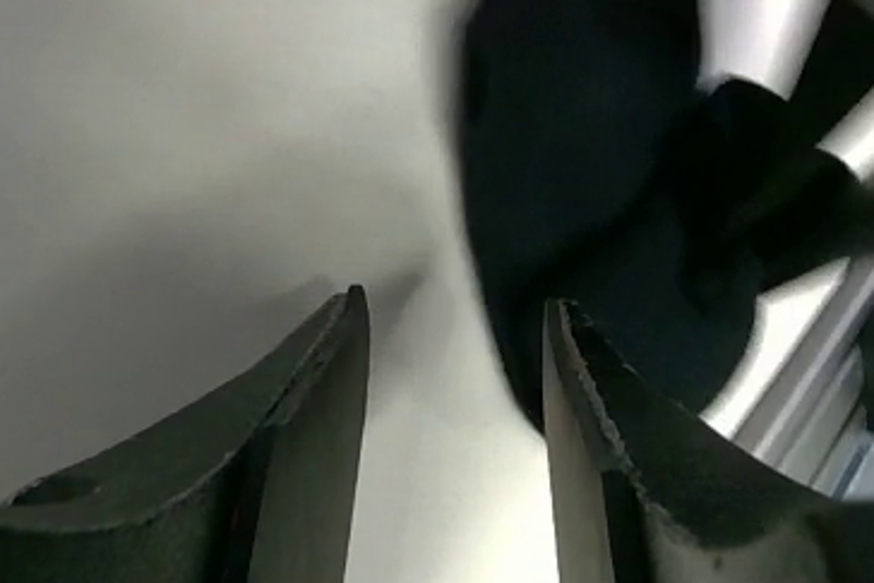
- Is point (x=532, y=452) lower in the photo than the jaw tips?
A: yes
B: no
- A: yes
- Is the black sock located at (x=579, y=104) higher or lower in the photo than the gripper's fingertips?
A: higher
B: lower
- A: higher
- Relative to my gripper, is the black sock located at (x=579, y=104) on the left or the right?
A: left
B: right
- B: right
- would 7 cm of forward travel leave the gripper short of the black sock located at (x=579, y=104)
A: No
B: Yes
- A: No
